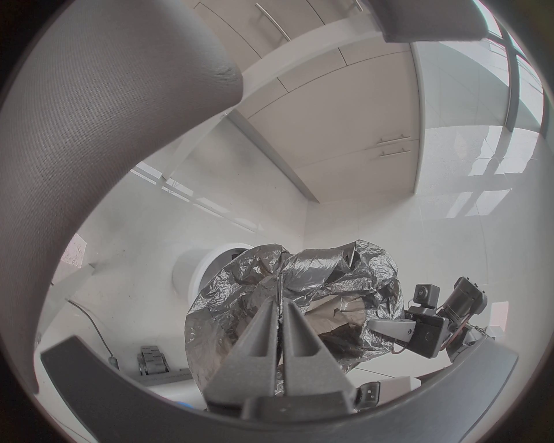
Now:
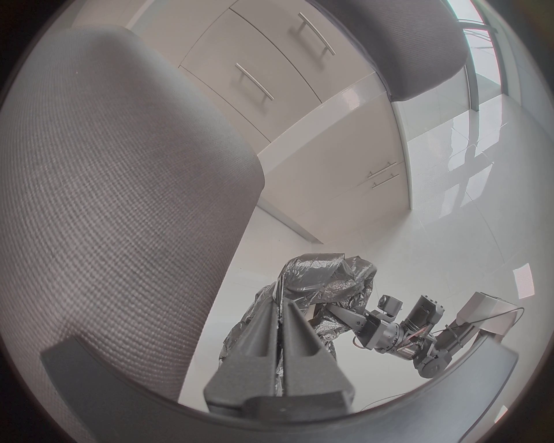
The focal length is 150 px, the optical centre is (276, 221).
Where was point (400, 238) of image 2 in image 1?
[395, 217]
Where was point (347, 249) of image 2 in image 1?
[341, 213]
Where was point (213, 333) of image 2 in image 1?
[191, 257]
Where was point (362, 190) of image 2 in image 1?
[369, 156]
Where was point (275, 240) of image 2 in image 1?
[271, 186]
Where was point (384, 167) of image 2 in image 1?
[396, 138]
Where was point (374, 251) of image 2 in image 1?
[366, 223]
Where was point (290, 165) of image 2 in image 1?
[297, 111]
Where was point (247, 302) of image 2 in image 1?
[230, 236]
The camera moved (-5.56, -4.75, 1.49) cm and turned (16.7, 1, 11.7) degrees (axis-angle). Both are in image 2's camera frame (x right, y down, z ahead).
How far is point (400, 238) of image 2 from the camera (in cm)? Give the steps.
In image 1: (395, 217)
Lens distortion: too large to triangulate
Estimated depth ~ 76.2 cm
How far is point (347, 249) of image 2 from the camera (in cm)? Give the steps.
In image 1: (341, 213)
Lens distortion: small
Corrected for the turn = (341, 213) rotated by (-16.7, -1, -11.7) degrees = (340, 244)
Parallax in x = 340 - 347 = -7 px, too small to triangulate
Estimated depth ~ 99.1 cm
